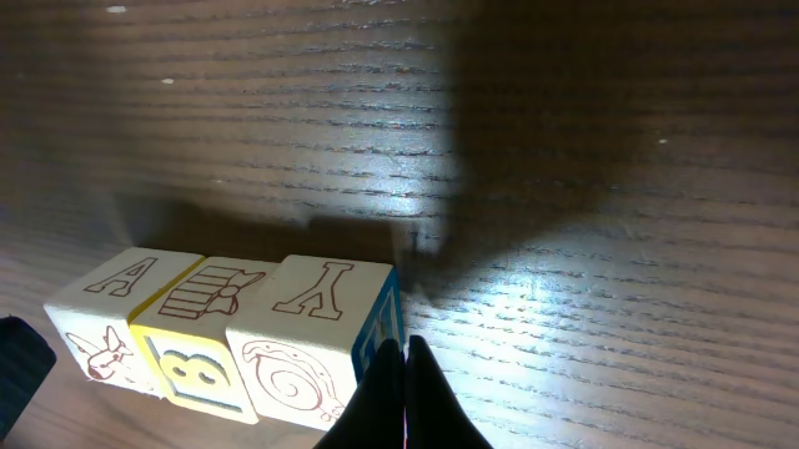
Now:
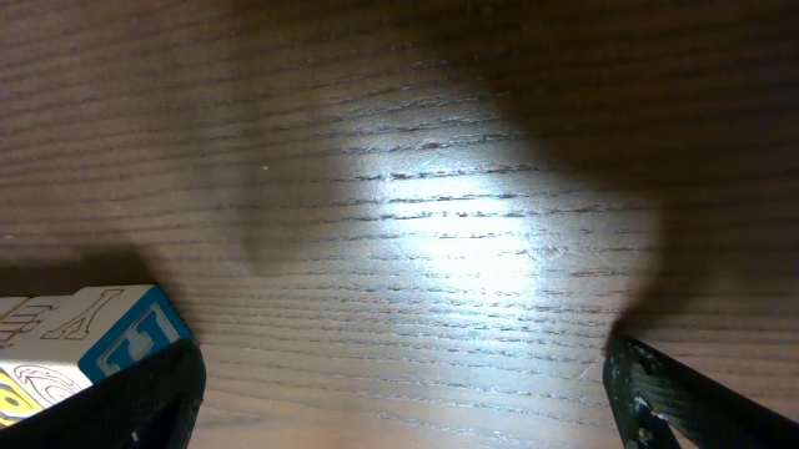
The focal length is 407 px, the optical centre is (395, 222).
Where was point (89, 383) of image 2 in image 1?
[352, 377]
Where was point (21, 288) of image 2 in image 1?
[198, 243]
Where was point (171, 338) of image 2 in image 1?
[397, 332]
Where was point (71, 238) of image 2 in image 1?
[302, 195]
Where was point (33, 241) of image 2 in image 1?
[248, 191]
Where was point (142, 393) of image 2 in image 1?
on the gripper
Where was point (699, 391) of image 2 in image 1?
on the gripper
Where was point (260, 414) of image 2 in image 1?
hidden
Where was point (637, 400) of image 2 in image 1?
on the gripper
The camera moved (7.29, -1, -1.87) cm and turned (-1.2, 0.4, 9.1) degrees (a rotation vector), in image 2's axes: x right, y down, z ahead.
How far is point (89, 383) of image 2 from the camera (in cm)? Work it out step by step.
In image 1: (352, 377)
Lens distortion: small
Corrected for the turn = (352, 377) rotated by (1.2, -0.4, -9.1) degrees = (374, 372)
Parallax in x = 374 - 89 = 285 px
Pixels from centre = 374 - 395 = -21 px
Depth = (focal length * move right - pixels from centre * move ahead) / parallax = (407 * 7.29 - (-21) * (-1.87)) / 285 = (2967.03 - 39.27) / 285 = 2927.76 / 285 = 10.3 cm
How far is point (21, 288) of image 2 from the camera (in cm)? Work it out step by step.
In image 1: (198, 243)
Lens distortion: small
Corrected for the turn = (198, 243) rotated by (1.2, -0.4, -9.1) degrees = (200, 266)
Parallax in x = 200 - 21 = 179 px
Pixels from centre = 200 - 395 = -195 px
Depth = (focal length * move right - pixels from centre * move ahead) / parallax = (407 * 7.29 - (-195) * (-1.87)) / 179 = (2967.03 - 364.65) / 179 = 2602.38 / 179 = 14.5 cm
